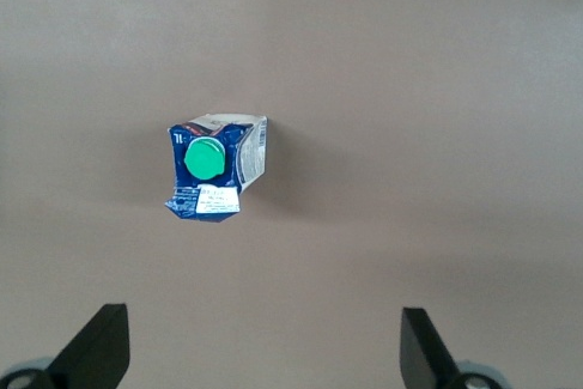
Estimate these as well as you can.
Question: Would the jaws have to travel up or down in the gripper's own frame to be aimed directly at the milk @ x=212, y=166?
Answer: up

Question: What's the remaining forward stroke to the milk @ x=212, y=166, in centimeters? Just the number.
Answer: 20.6

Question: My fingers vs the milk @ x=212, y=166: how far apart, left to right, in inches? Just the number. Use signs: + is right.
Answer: -2.2

